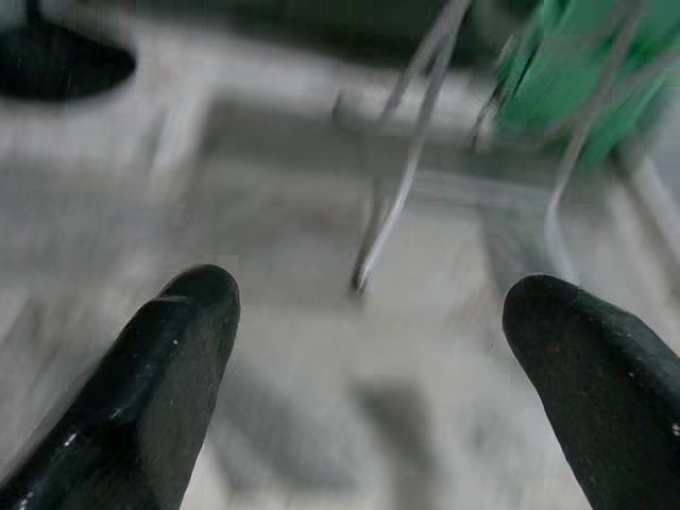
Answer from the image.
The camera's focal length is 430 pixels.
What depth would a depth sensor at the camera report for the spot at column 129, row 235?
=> roughly 82.4 cm
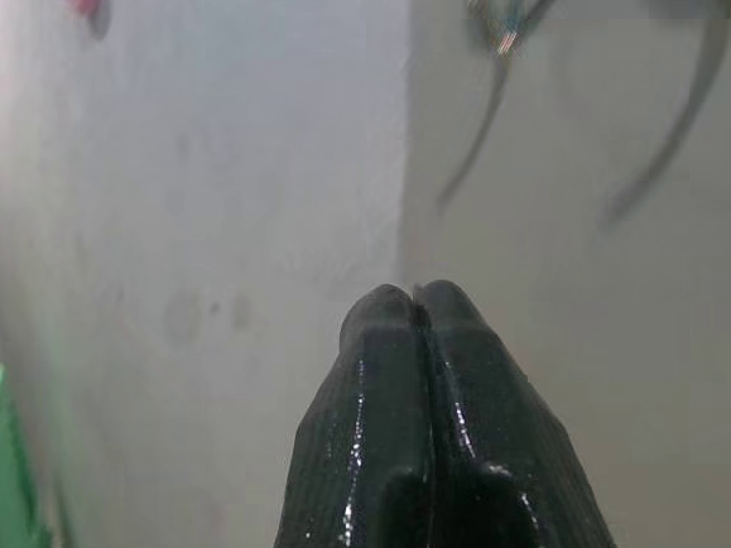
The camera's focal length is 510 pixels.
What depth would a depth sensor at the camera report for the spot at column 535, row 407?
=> roughly 6.6 cm
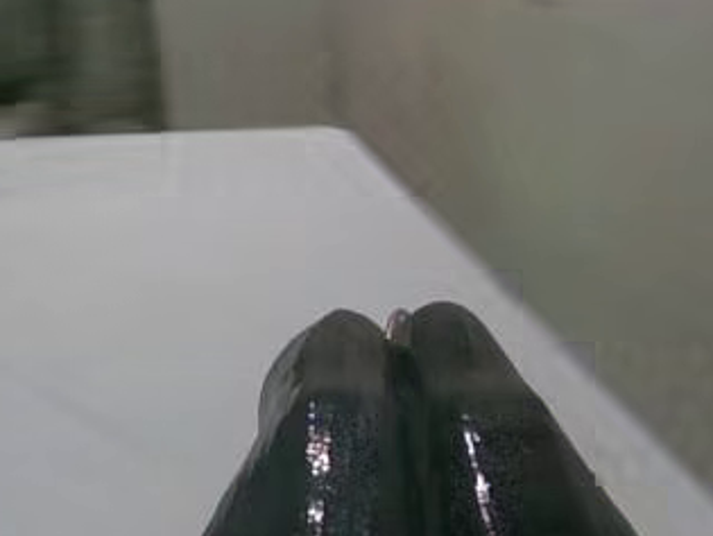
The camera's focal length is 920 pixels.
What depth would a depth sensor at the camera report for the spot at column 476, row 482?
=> roughly 6.7 cm
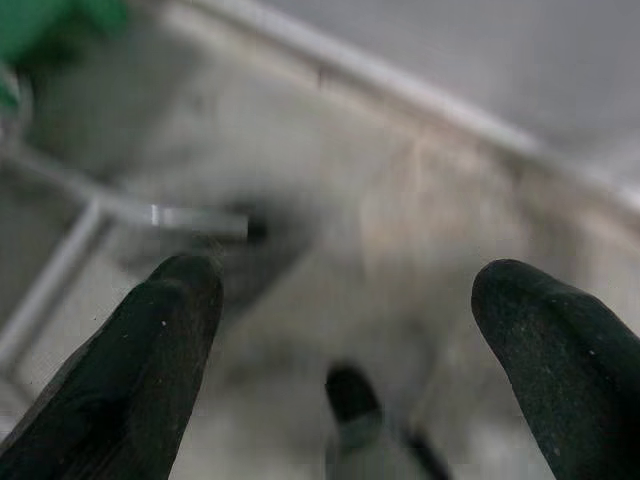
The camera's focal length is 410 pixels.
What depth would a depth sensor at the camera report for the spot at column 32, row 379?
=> roughly 63.3 cm
